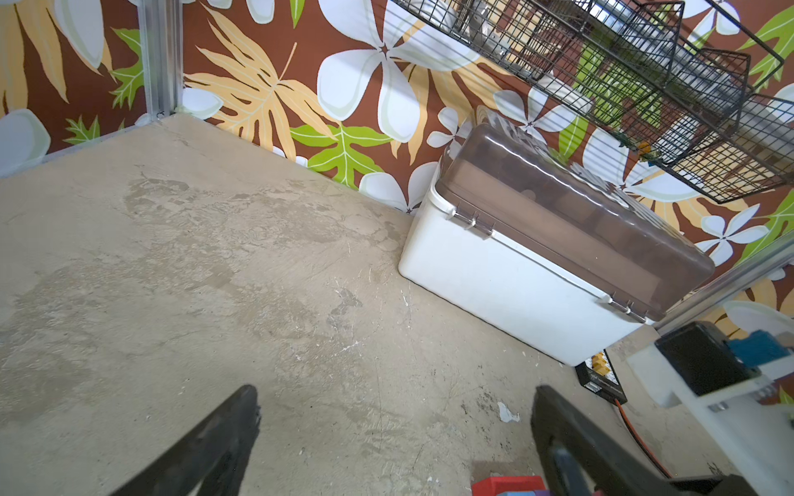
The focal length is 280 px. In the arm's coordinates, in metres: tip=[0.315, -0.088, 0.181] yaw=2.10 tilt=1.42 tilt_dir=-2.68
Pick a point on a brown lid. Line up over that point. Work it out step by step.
Brown lid: pixel (550, 205)
Where the gripper would land: below the picture
Error right in the picture ≈ 0.185 m
Error up in the picture ≈ 0.230 m
Picture right, in the arm's axes = (cos(yaw), sin(yaw)) = (cos(2.10), sin(2.10)) = (-0.505, 0.863)
Picture up, in the arm's axes = (-sin(yaw), cos(yaw)) = (-0.863, -0.505)
Move = error right × picture right + error up × picture up = 0.185 × (-0.505, 0.863) + 0.230 × (-0.863, -0.505) = (-0.292, 0.044) m
Target = tip + move = (0.315, -0.088) + (-0.292, 0.044) = (0.023, -0.044) m
Length of the move = √((-0.292)² + 0.044²) = 0.295 m
Lined up before moving (within 0.02 m)? 0.295 ≥ 0.02, so no
